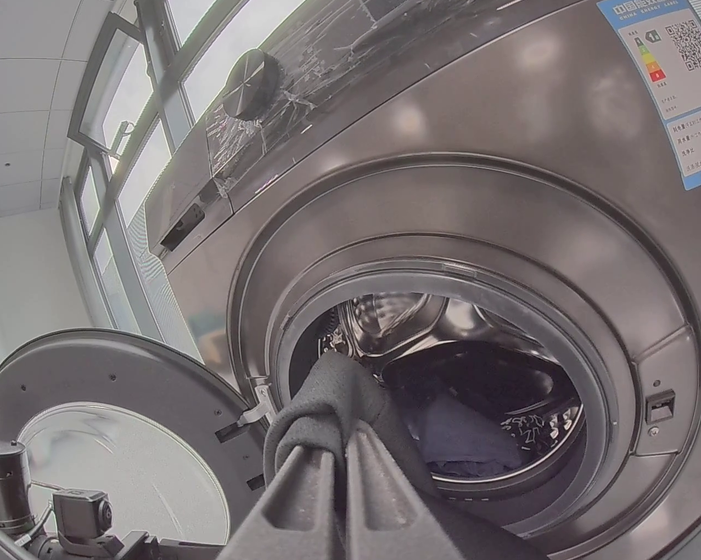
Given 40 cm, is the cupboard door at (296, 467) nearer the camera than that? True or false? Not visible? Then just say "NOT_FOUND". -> NOT_FOUND
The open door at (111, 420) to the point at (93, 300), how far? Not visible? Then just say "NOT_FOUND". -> 348.4 cm
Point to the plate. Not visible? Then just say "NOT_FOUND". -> NOT_FOUND
